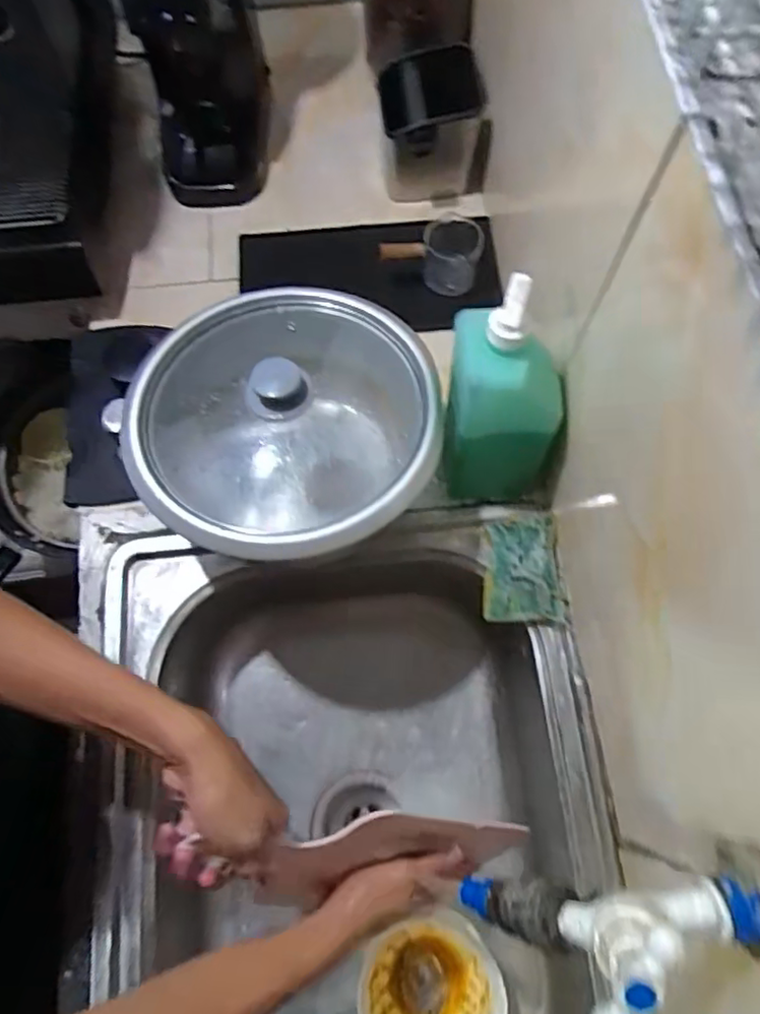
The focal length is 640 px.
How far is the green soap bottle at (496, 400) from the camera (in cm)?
55.0
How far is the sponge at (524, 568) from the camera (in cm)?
59.9
